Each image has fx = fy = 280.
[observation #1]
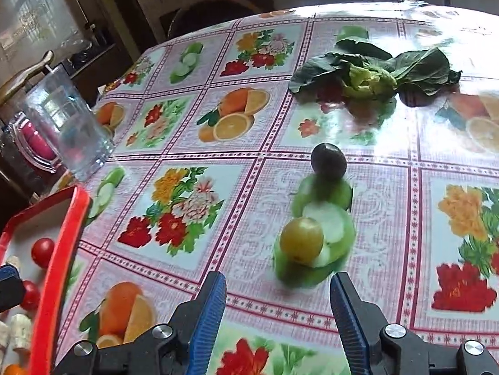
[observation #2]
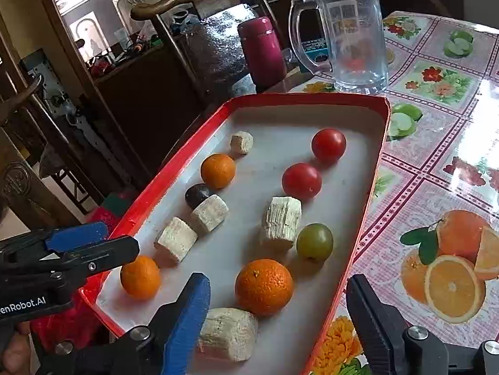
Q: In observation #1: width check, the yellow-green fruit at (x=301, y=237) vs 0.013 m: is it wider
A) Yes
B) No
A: A) Yes
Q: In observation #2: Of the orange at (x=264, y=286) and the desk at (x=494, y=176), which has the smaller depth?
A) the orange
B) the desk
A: A) the orange
